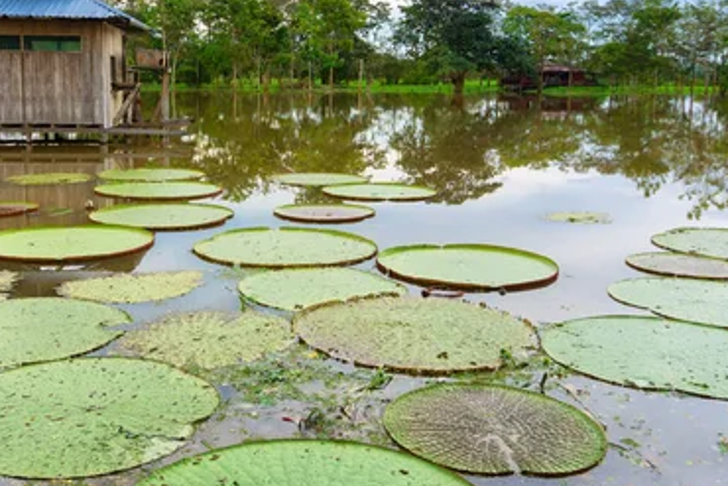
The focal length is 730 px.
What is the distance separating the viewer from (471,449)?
3.00m

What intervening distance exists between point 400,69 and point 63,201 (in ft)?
135

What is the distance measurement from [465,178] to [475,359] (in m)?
7.19

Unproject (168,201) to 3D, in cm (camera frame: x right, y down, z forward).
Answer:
(-224, -47, 819)

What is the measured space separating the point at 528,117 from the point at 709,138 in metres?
7.53

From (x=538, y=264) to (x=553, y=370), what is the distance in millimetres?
2021

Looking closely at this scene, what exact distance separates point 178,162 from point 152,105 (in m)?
16.0

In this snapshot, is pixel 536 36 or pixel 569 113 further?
pixel 536 36

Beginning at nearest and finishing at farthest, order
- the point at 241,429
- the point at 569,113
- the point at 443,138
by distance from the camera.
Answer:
the point at 241,429
the point at 443,138
the point at 569,113

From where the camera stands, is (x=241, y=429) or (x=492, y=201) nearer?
(x=241, y=429)

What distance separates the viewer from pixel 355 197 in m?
8.74

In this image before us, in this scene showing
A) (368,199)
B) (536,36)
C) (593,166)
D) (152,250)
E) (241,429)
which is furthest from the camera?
(536,36)

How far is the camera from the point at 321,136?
16542 millimetres

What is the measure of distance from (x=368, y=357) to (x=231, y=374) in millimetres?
725

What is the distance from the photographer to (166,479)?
2.58 m

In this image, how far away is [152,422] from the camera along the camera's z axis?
119 inches

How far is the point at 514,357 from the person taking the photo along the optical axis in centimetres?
399

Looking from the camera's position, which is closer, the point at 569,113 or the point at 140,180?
the point at 140,180

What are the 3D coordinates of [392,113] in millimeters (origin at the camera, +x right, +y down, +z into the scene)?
(966, -4486, 25188)

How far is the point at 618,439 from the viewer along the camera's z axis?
10.6 ft

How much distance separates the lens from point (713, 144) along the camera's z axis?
52.8 feet

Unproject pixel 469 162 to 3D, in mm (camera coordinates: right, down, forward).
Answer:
(1766, -1382, 12609)

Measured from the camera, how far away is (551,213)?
8340 millimetres
